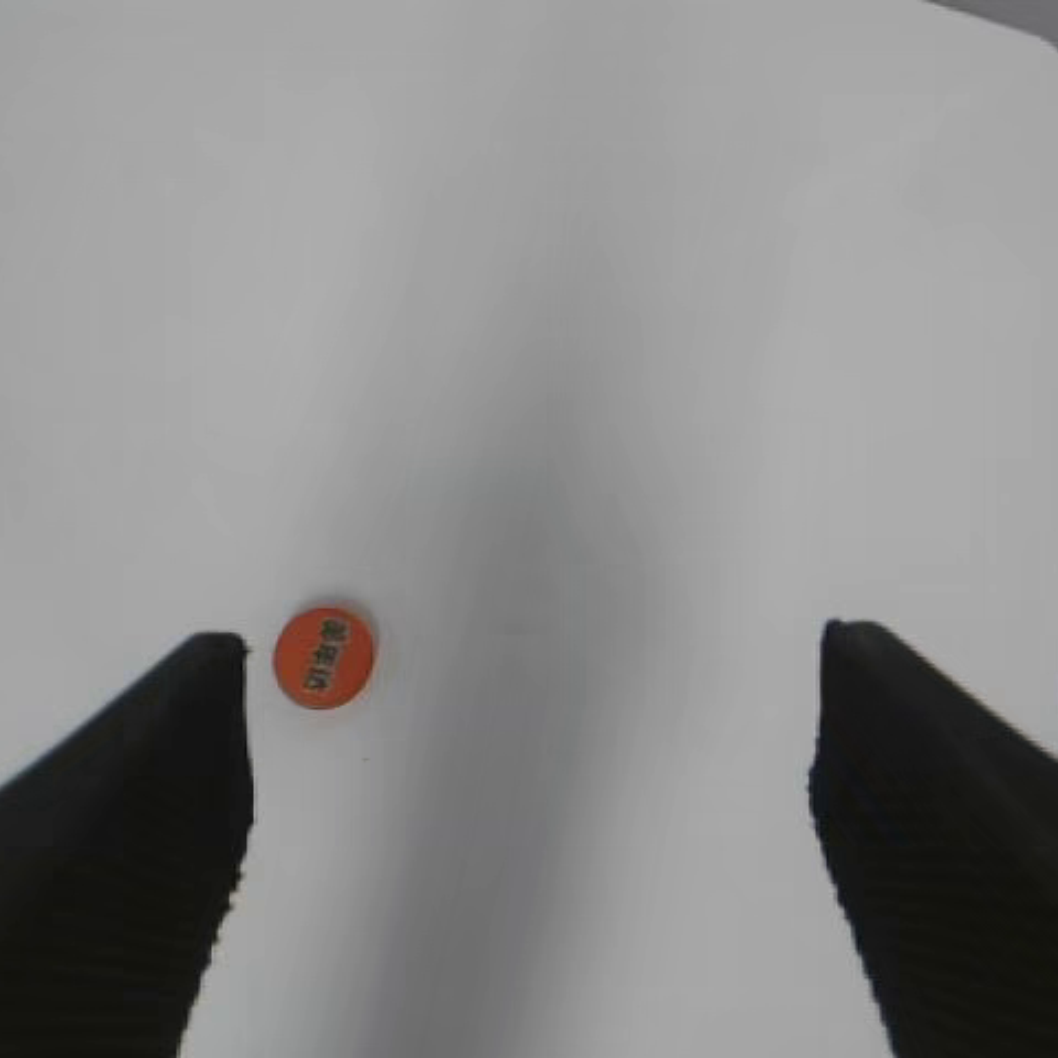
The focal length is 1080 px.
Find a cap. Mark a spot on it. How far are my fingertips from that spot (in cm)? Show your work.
Where the fingertips would meet: at (541, 715), depth ≈ 12.1 cm
Cap: at (325, 653), depth ≈ 29.7 cm
Forward = object depth − fingertip depth = 29.7 − 12.1 = 17.6 cm
Right of the fingertips ≈ -6.1 cm
Down from the fingertips ≈ 2.0 cm
Straight-line distance = √(forward² + right² + down²) = √(17.6² + (-6.1)² + 2.0²) = 18.7 cm
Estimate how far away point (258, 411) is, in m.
0.320
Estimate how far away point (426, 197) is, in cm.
34.4
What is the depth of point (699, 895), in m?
0.316
